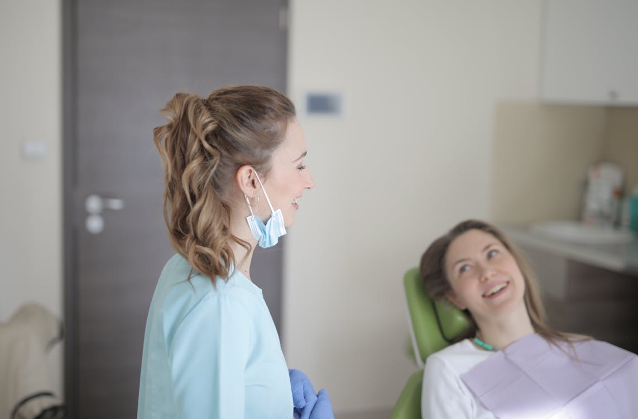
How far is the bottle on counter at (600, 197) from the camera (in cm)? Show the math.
Edges: (607, 160), (598, 224)
True size ≈ 31.1 cm
Size in the image = sqrt((607 - 598)^2 + (224 - 160)^2) = 65 px
Focal length ≈ 620 px
Distance = focal length * true size / size in the image = 620 * 31.1 / 65 = 296.6 cm
